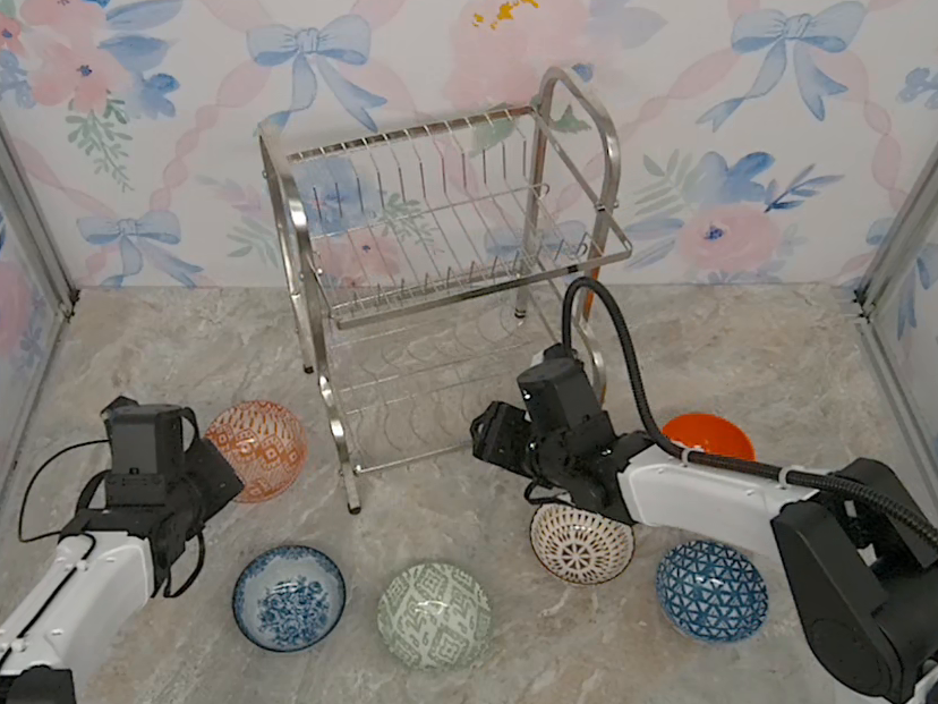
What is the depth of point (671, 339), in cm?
117.5
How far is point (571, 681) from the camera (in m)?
0.883
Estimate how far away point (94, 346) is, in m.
1.167
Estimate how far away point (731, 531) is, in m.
0.619
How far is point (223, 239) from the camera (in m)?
1.195
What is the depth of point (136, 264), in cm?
123.1
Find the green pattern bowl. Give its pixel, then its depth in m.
(443, 628), 0.905 m
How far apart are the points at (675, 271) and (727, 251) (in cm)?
7.6
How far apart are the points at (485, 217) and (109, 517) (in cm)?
68.0
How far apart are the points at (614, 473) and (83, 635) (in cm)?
42.6
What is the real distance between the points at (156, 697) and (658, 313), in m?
0.815
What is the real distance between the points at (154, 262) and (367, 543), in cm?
54.2
